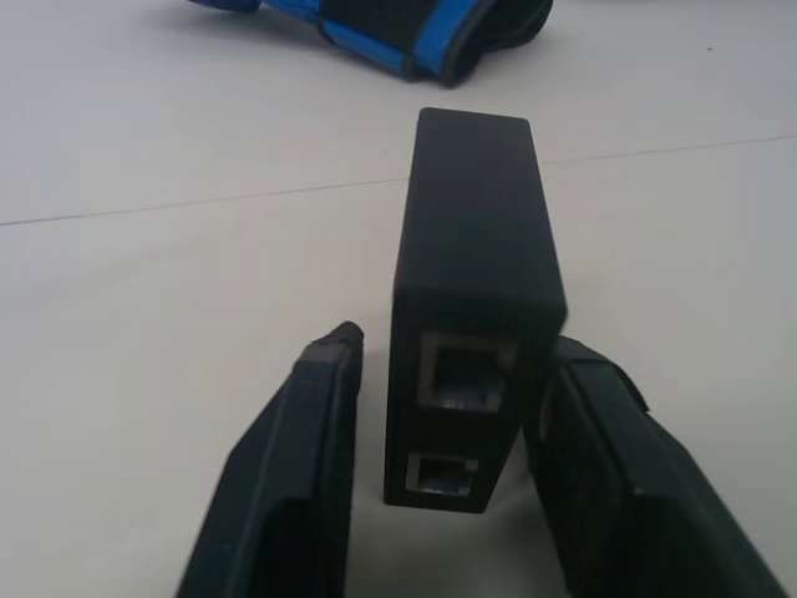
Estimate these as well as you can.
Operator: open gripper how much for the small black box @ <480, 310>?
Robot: 23 mm.
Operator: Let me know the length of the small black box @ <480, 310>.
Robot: 79 mm.
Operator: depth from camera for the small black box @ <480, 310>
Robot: 67 mm.
